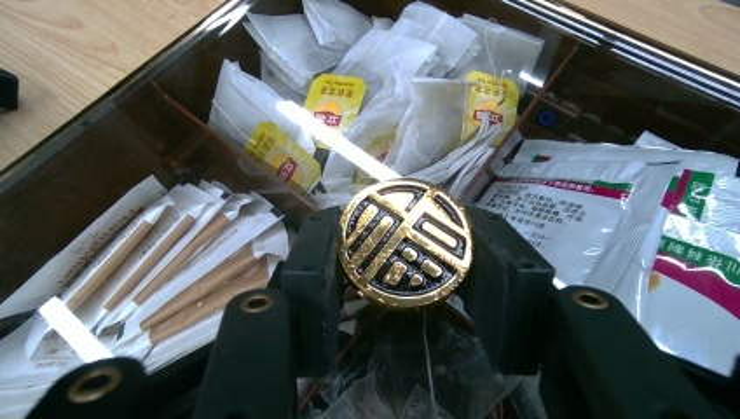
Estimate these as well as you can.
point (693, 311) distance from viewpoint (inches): 5
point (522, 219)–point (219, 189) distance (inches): 5
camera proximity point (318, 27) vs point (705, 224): point (705, 224)
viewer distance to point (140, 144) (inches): 6
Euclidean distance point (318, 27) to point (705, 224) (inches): 7
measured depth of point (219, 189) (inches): 6
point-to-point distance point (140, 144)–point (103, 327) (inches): 3
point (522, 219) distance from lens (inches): 6
